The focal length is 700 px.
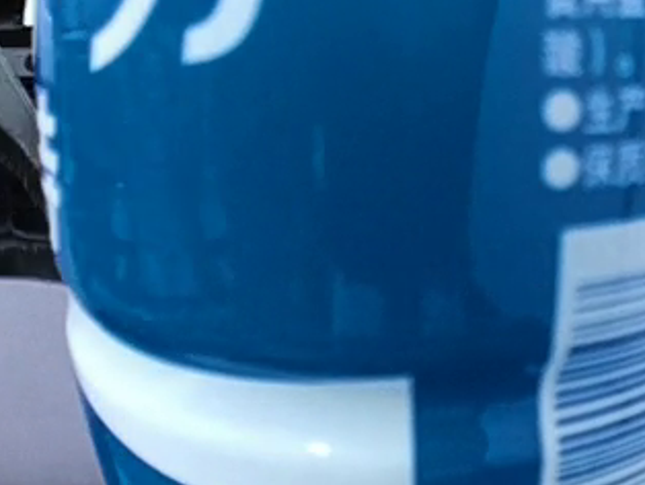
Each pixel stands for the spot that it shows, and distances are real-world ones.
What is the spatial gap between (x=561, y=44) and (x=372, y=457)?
0.118 feet

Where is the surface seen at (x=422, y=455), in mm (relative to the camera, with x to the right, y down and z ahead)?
(8, 17, 56)

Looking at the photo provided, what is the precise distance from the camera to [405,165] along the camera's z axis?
0.167 ft

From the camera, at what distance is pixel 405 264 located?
0.173 ft

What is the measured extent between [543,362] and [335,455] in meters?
0.019

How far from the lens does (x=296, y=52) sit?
50 millimetres

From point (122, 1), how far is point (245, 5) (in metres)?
0.012

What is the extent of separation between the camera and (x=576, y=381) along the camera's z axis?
5.5 centimetres

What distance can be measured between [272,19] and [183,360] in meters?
0.030

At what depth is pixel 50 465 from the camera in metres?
0.694

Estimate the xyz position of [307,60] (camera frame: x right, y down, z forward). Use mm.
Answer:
(-1, -13, 50)

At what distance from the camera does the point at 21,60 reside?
0.180m

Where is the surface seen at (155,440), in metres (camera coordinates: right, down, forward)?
(-0.016, 0.019, 0.063)

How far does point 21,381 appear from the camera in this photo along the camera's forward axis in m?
0.656

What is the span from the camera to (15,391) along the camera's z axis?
0.658 m

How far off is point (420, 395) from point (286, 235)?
0.054ft

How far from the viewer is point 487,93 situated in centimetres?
4.9
